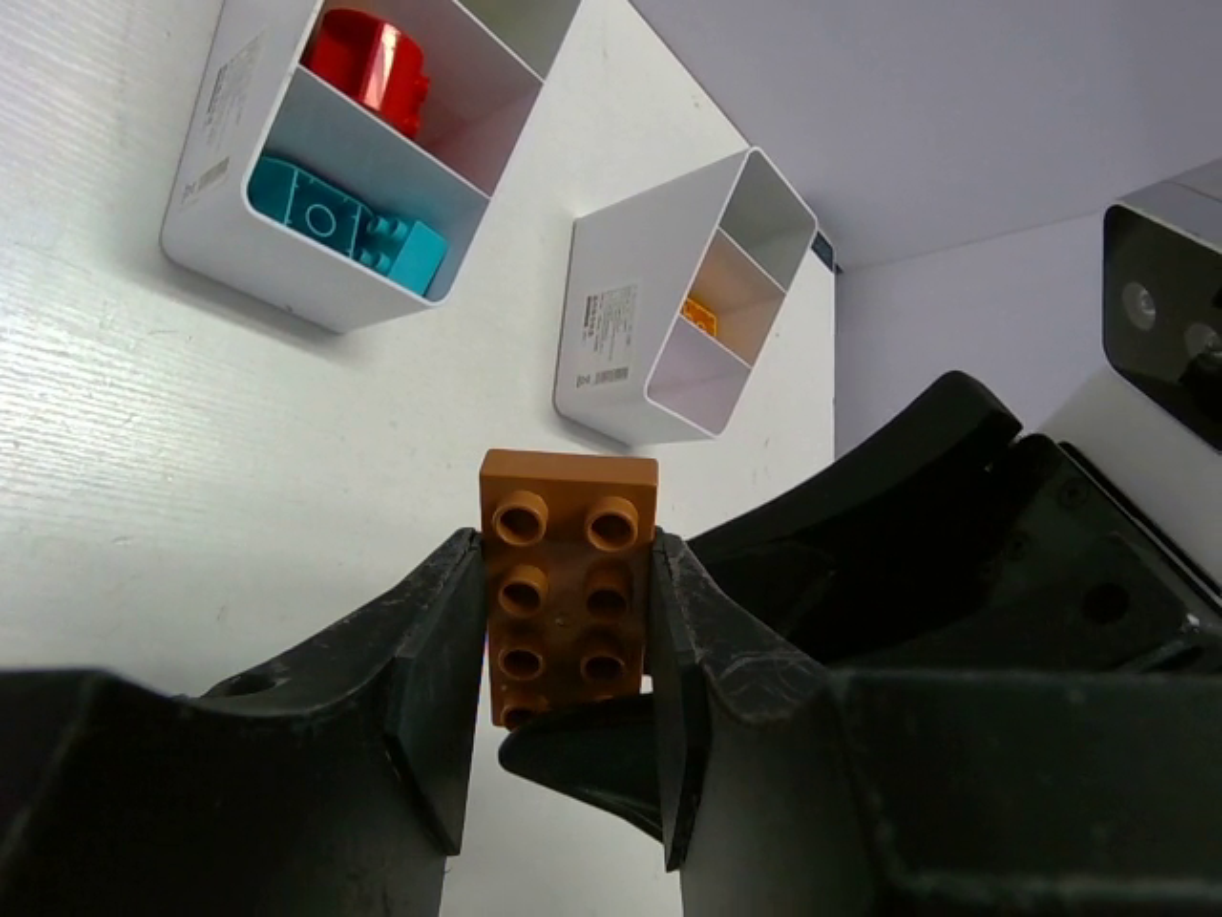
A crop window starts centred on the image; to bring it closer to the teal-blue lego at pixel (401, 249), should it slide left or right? left
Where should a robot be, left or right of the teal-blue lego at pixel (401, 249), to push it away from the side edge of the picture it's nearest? left
